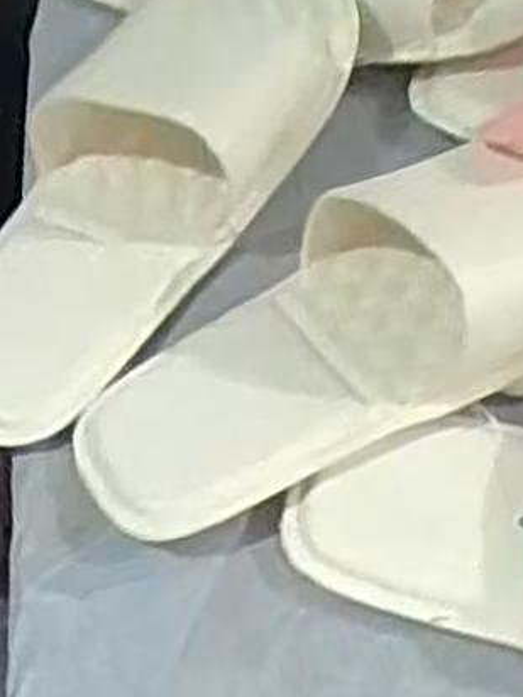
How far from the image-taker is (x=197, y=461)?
0.440m

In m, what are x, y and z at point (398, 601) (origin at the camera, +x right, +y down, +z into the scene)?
(0.044, 0.081, 0.413)

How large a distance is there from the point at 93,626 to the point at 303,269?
0.155 metres

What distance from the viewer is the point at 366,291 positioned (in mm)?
476

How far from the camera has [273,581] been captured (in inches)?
16.87

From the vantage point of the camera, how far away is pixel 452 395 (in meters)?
0.442

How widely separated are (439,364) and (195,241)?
11.9cm

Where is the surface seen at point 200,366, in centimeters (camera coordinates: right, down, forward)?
(-2.2, 0.6, 47.3)

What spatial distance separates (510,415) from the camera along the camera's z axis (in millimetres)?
460

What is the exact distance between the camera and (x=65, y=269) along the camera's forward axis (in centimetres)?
50.8

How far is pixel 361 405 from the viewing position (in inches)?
17.48

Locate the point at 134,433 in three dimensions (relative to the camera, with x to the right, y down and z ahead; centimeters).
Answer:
(-4.4, 3.0, 45.9)

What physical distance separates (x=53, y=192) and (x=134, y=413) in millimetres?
115

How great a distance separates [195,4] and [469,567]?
0.274 m

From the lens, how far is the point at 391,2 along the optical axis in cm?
61.8

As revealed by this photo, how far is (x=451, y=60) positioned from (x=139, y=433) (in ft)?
0.698

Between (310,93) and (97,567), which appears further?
(310,93)

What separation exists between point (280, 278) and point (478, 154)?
9.1 centimetres

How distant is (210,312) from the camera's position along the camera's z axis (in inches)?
19.44

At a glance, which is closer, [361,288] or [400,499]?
[400,499]
